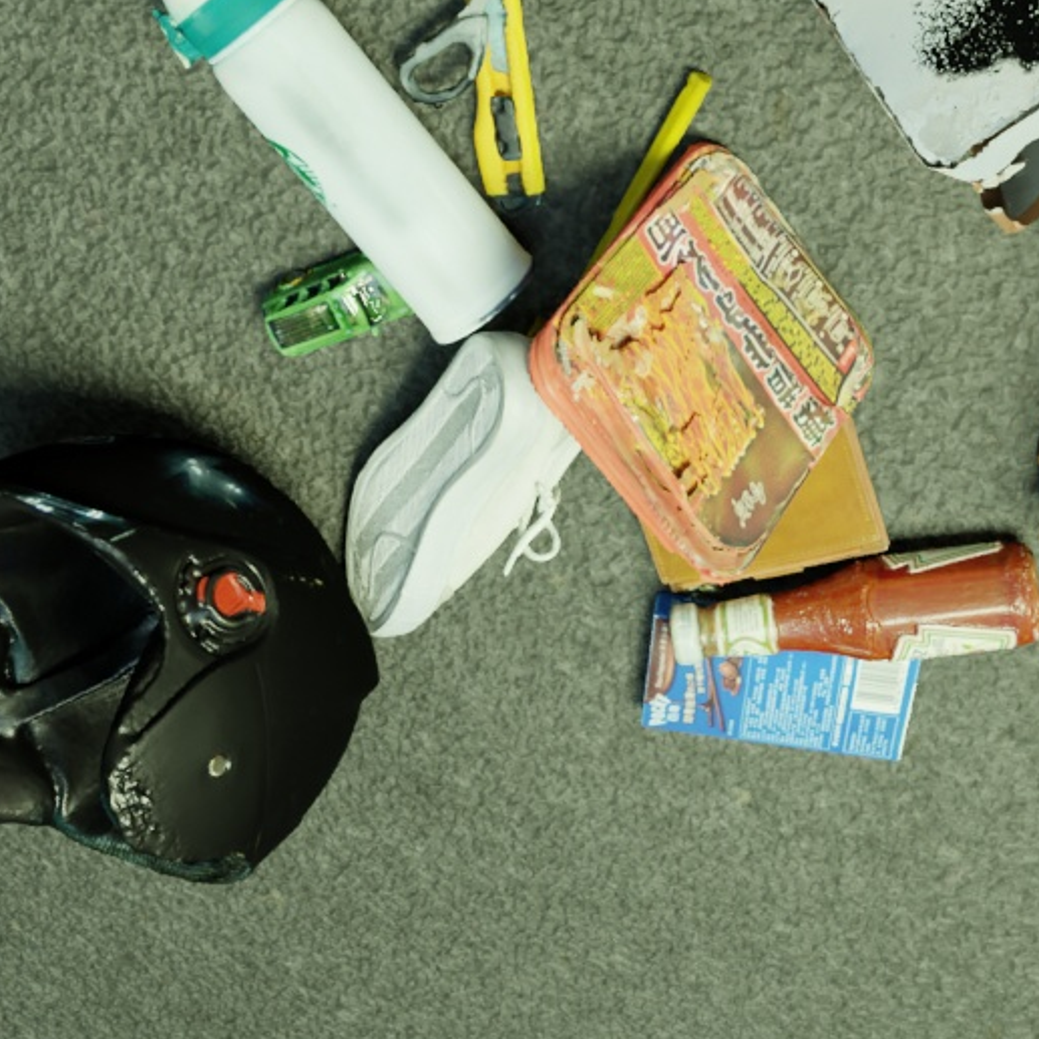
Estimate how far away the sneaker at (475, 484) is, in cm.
101.7
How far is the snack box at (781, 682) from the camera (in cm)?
109.0
